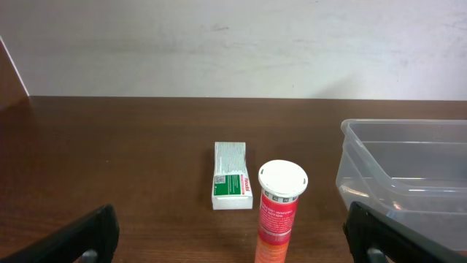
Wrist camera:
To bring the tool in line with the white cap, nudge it right.
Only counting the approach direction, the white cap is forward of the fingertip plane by 6.2 cm.
